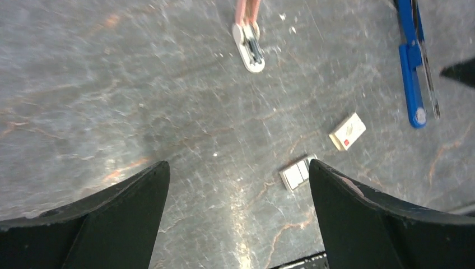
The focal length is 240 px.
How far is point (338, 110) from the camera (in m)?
0.378
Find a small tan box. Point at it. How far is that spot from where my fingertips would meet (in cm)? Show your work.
Where the fingertips would meet: at (238, 165), depth: about 14.9 cm
Small tan box: at (348, 131), depth: about 36.1 cm
Ahead = object depth - fingertip depth = 36.1 - 14.9 = 21.2 cm
Right of the fingertips: about 16.3 cm
Down from the fingertips: about -2.4 cm
Straight-line distance = sqrt(ahead^2 + right^2 + down^2) = sqrt(21.2^2 + 16.3^2 + (-2.4)^2) = 26.8 cm
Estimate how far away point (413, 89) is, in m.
0.422
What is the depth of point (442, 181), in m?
0.444
